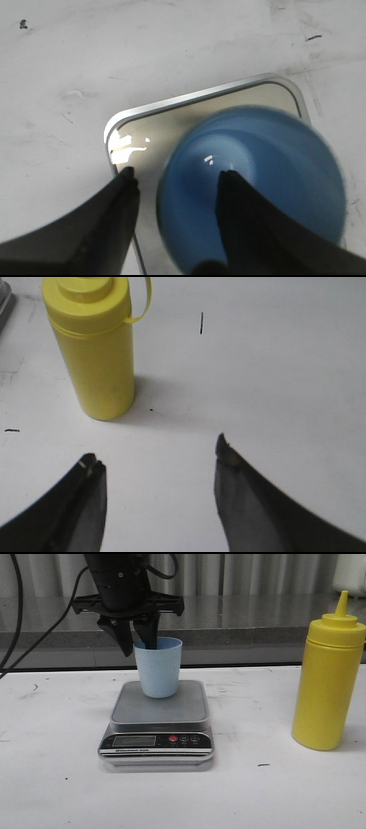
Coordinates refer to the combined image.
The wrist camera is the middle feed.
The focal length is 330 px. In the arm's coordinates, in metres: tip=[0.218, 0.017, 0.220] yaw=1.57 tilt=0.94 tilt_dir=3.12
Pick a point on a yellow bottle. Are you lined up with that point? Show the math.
Yellow bottle: pixel (97, 346)
Spot straight below the gripper: (153, 550)
Offset right in the image ≈ -0.042 m
Offset up in the image ≈ 0.119 m
Image right, in the arm's axes = (cos(yaw), sin(yaw)) = (cos(1.57), sin(1.57)) = (0.001, 1.000)
Image up, in the arm's axes = (-sin(yaw), cos(yaw)) = (-1.000, 0.001)
Move = offset right * image right + offset up * image up = -0.042 * (0.001, 1.000) + 0.119 * (-1.000, 0.001) = (-0.119, -0.042) m
Goal = tip + move = (0.218, 0.017) + (-0.119, -0.042) = (0.099, -0.025) m
Length of the move = sqrt((-0.119)^2 + (-0.042)^2) = 0.126 m
Lined up (within 0.02 m)? 0.126 >= 0.02, so no
